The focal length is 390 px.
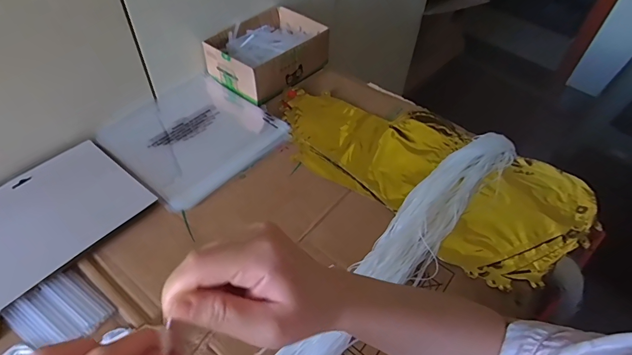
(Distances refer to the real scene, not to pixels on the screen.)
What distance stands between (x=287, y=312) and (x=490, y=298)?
1.094ft

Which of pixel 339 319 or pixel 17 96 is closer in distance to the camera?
pixel 339 319

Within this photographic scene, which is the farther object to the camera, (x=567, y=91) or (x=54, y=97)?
(x=567, y=91)

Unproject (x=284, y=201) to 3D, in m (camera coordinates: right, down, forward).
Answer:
(-0.042, 0.031, 0.510)

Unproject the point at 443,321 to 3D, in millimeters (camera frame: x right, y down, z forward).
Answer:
(104, 117, 317)

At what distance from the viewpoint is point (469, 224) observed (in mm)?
524

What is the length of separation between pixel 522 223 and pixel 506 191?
0.177 ft

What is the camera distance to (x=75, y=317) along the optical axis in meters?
0.396

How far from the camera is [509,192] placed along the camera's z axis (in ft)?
1.819

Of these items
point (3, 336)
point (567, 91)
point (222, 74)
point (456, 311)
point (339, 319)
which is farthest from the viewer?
point (567, 91)

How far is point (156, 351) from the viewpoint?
7.77 inches

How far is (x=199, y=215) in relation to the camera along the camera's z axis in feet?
1.623

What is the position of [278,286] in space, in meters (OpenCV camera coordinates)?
(-0.020, 0.058, 0.205)

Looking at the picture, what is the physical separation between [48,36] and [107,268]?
351 mm

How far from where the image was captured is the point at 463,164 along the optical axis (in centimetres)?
56.1

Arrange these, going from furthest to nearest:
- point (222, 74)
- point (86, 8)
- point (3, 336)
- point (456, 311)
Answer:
1. point (222, 74)
2. point (86, 8)
3. point (3, 336)
4. point (456, 311)

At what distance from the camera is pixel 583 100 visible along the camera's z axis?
83.30 inches

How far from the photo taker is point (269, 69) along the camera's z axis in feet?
2.043

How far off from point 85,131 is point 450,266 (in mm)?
579

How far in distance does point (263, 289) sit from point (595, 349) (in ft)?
0.815

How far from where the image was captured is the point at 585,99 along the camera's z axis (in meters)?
2.093

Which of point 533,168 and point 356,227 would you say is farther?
point 533,168

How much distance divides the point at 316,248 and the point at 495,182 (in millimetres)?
289
